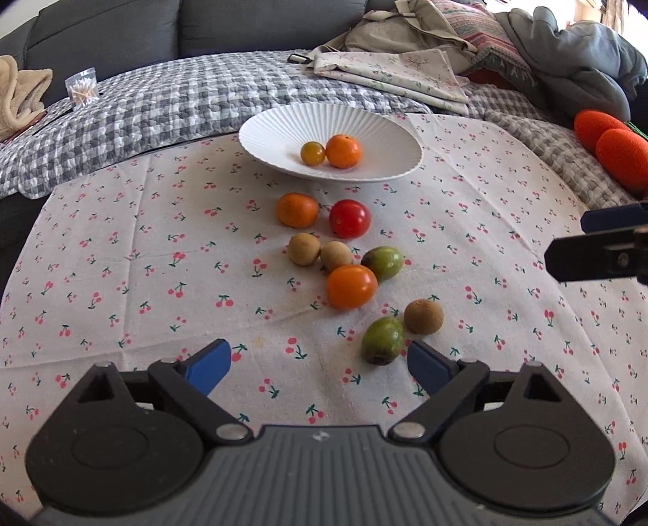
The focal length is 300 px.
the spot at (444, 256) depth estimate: 265 millimeters
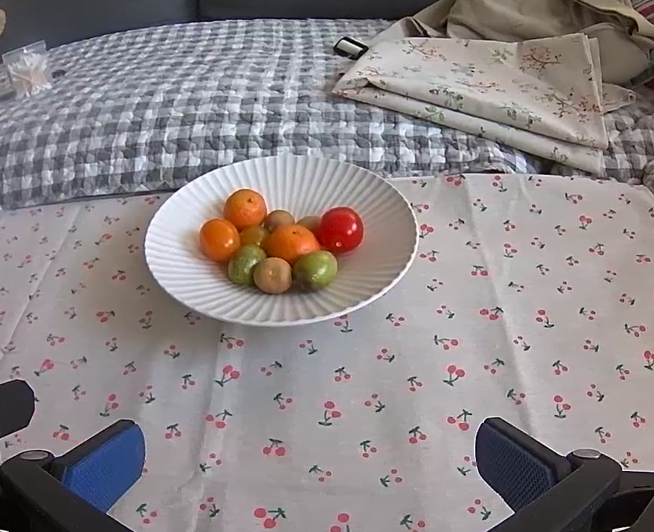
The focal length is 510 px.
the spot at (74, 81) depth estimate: 665 millimeters
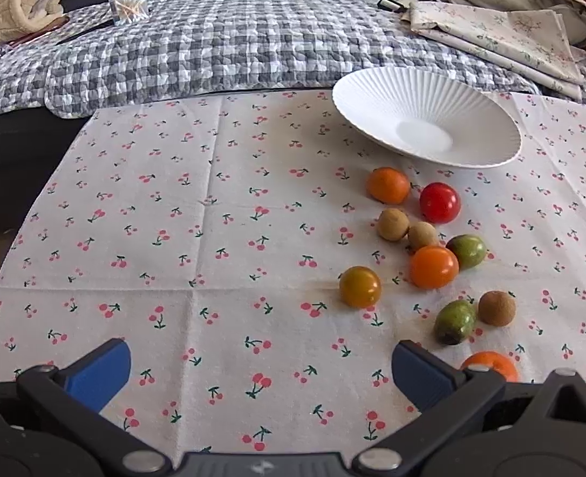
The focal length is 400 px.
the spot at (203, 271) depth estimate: 307 millimeters
